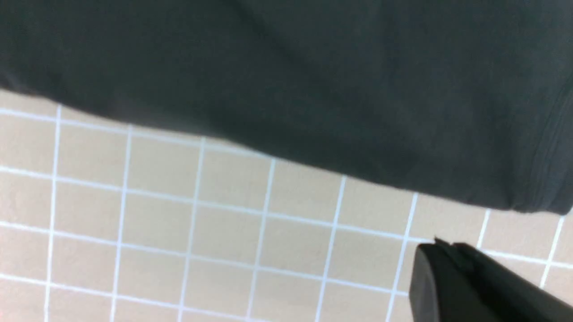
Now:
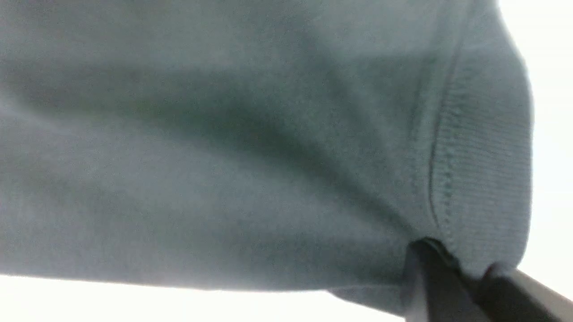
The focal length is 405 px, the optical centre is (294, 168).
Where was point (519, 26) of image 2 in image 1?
out of view
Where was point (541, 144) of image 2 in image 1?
out of view
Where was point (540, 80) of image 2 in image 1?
out of view
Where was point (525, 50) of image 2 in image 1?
out of view
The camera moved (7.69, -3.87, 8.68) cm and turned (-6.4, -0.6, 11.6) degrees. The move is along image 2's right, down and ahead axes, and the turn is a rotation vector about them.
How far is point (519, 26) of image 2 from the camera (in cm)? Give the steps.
Same point in image 1: out of view, so can't triangulate
Estimated depth ≈ 14.7 cm
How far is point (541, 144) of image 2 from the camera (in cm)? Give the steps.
Same point in image 1: out of view, so can't triangulate
Estimated depth ≈ 15.9 cm
